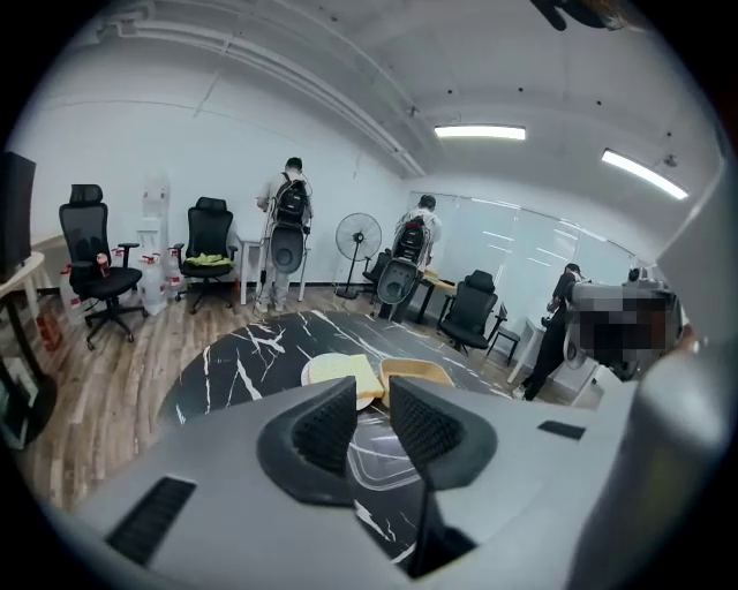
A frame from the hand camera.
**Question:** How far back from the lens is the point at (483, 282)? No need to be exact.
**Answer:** Roughly 1.9 m.

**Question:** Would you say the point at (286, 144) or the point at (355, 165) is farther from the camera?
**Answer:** The point at (355, 165).

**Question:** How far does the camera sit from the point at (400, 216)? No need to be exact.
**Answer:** Roughly 3.8 m.

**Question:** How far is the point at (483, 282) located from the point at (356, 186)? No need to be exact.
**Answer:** Roughly 2.5 m.

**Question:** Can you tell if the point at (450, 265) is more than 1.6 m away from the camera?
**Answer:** Yep.

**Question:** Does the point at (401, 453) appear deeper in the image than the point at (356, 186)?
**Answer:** Nope.

